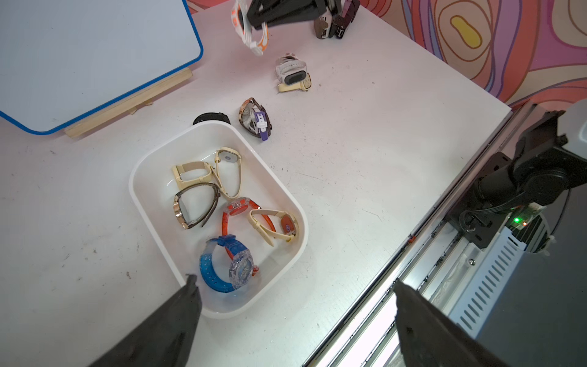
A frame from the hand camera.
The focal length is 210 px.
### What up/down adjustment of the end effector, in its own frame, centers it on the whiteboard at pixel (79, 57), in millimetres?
It's 103 mm up in the gripper's frame.

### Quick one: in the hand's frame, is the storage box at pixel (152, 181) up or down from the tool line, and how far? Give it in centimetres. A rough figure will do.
Go 5 cm down.

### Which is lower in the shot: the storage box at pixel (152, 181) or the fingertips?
In the shot, the fingertips appear lower than the storage box at pixel (152, 181).

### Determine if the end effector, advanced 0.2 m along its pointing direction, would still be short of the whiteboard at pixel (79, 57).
yes

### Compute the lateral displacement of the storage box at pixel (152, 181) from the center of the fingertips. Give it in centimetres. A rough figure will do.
I'd say 21 cm to the left.

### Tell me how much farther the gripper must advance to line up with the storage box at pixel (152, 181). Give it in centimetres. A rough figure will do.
21 cm in the pointing direction.

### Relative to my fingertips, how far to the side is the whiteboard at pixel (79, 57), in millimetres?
310 mm to the left.

